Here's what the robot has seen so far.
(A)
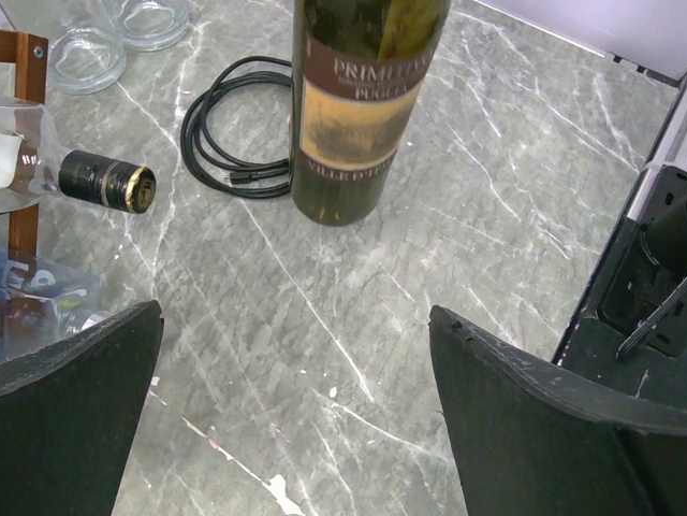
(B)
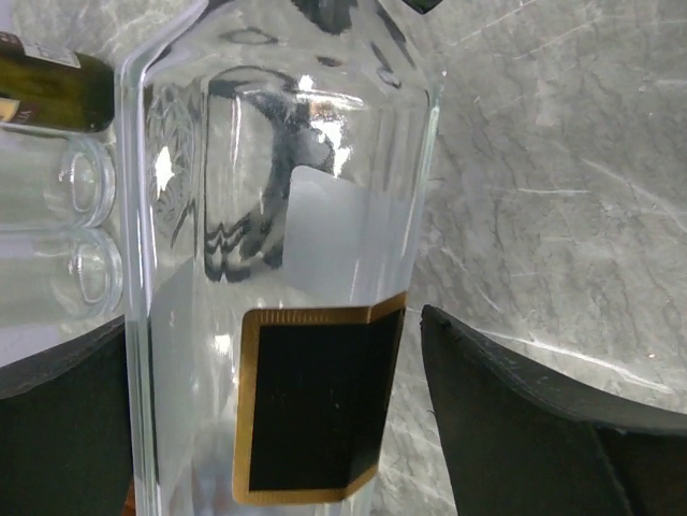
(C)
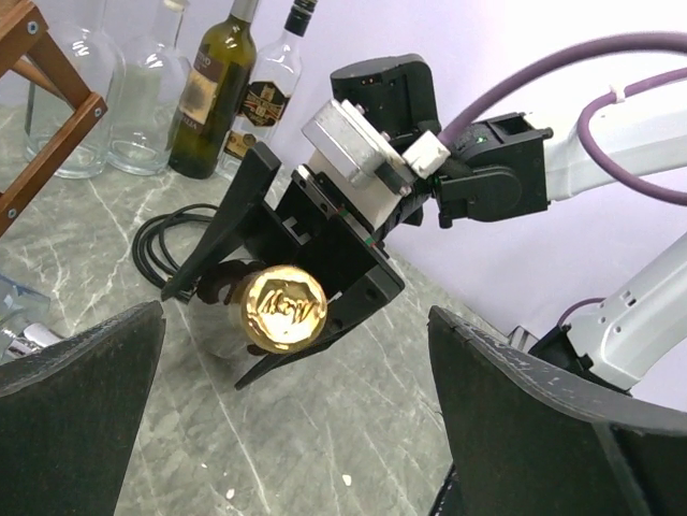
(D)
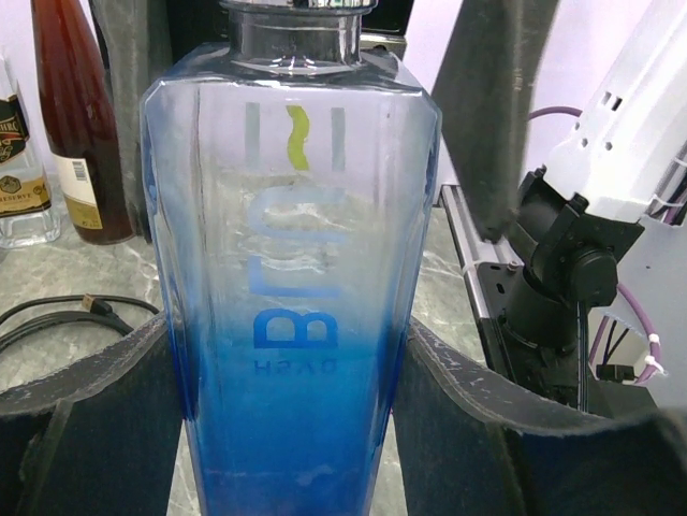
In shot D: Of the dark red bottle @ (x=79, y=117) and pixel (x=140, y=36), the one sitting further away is the dark red bottle @ (x=79, y=117).
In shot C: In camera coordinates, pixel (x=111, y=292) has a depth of 0.428 m.
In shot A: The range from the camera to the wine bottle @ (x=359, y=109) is 0.244 m.
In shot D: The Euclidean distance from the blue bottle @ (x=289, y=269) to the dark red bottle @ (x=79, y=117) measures 0.416 m.
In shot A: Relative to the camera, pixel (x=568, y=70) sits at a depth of 0.559 m.
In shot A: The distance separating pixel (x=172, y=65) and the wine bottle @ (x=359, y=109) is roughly 0.371 m.
